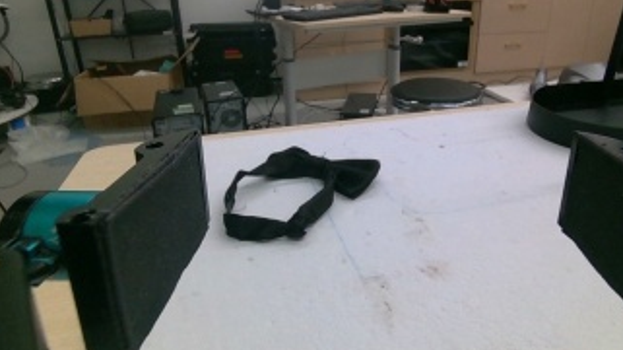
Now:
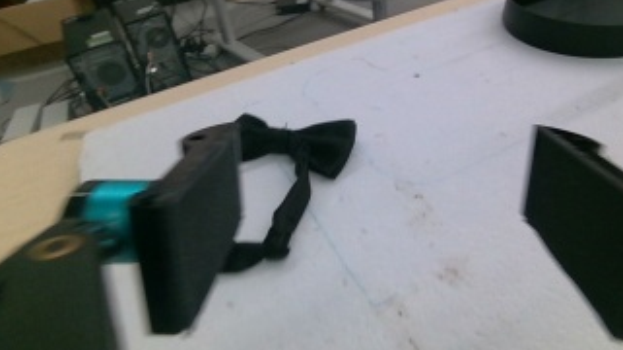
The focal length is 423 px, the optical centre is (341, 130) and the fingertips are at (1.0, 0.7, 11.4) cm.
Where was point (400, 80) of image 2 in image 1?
[427, 147]
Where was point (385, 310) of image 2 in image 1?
[371, 282]
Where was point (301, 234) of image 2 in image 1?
[317, 228]
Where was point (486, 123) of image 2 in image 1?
[491, 183]
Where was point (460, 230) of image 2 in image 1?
[448, 245]
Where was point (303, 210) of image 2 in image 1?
[323, 212]
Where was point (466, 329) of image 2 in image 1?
[434, 305]
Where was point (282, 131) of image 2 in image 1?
[321, 159]
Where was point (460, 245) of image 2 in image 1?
[445, 255]
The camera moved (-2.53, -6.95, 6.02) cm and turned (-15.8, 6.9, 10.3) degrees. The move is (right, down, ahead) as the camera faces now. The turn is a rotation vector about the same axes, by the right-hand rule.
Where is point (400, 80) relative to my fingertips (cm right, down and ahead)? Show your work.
Same point in image 1: (427, 147)
Lens distortion: small
With the camera's turn undone = (427, 147) rotated by (15.8, -6.9, -10.3) degrees = (368, 18)
Disparity in y = 18 - 80 = -62 px
Pixels from centre = 18 - 130 = -112 px
Depth = (focal length · move down - pixels from centre · move ahead) / disparity = (423 · (-6.95) - (-112) · 6.02) / (-62) = (-2939.85 - (-674.24)) / (-62) = -2265.61 / (-62) = 36.5 cm
Right of the camera = (x - centre x) · depth / focal length = (400 - 341) · 36.5 / 423 = 5.1 cm
Down from the camera = (y - centre y) · depth / focal length = (80 - 130) · 36.5 / 423 = -4.3 cm
From the fingertips = (right, down, depth) - fingertips = (5.1, -4.3, 36.5) - (1.0, 0.7, 11.4) = (4.1, -5.0, 25.1) cm
Is that point where the fingertips would close? no
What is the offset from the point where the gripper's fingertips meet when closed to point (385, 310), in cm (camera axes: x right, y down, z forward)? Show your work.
Same point in image 1: (371, 282)
Lens distortion: small
With the camera's turn undone = (371, 282) rotated by (15.8, -6.9, -10.3) degrees = (335, 157)
Disparity in y = 157 - 310 = -153 px
Pixels from centre = 157 - 130 = 27 px
Depth = (focal length · move down - pixels from centre · move ahead) / disparity = (423 · (-6.95) - 27 · 6.02) / (-153) = (-2939.85 - 162.54) / (-153) = -3102.39 / (-153) = 20.3 cm
Right of the camera = (x - centre x) · depth / focal length = (385 - 341) · 20.3 / 423 = 2.1 cm
Down from the camera = (y - centre y) · depth / focal length = (310 - 130) · 20.3 / 423 = 8.6 cm
From the fingertips = (right, down, depth) - fingertips = (2.1, 8.6, 20.3) - (1.0, 0.7, 11.4) = (1.1, 7.9, 8.9) cm
Is that point where the fingertips would close? no
